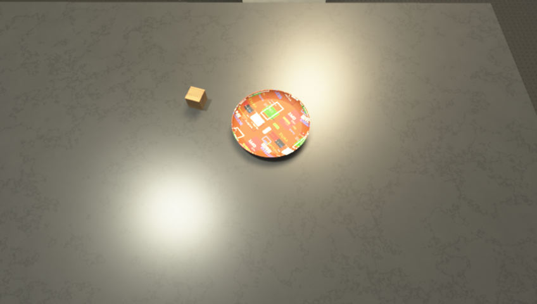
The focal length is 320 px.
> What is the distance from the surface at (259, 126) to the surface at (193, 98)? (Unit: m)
About 0.16 metres.
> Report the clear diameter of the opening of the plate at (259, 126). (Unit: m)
About 0.17 metres.
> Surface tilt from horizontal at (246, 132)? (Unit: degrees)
About 0 deg.
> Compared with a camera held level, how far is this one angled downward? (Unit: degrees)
About 64 deg.
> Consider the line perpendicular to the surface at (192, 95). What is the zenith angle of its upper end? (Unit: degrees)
About 1 deg.
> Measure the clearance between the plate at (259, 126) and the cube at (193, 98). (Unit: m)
About 0.08 metres.
